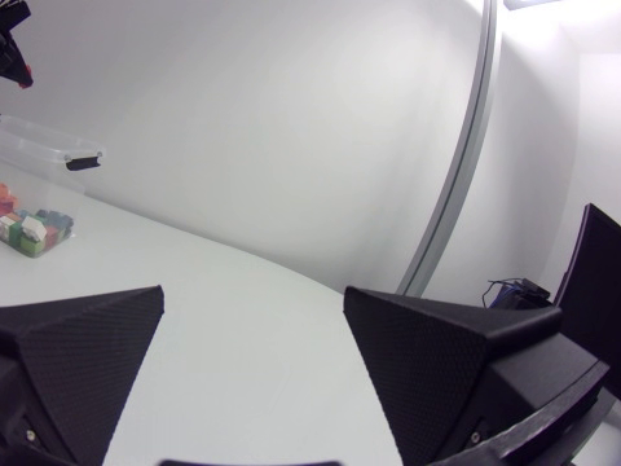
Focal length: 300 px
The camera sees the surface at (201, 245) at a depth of 0.70 metres.
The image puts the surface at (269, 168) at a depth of 0.78 metres.
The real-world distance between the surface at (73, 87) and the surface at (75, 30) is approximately 0.19 metres.
